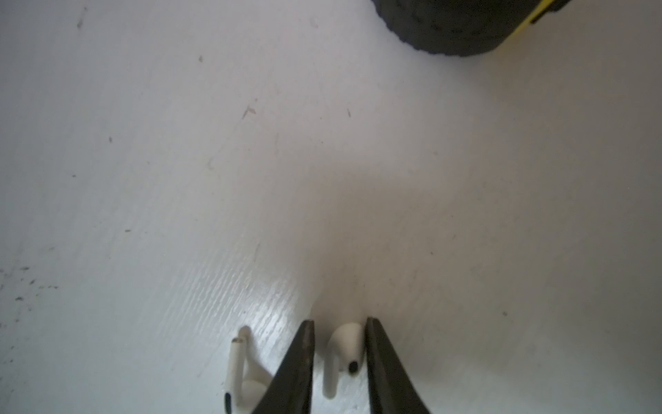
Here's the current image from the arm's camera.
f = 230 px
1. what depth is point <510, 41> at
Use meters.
About 0.090 m.
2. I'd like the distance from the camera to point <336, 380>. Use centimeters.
Roughly 10.0 cm from the viewpoint.
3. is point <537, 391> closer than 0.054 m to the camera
No.
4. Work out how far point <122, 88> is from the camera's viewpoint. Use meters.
It's about 0.095 m away.
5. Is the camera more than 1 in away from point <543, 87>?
Yes.
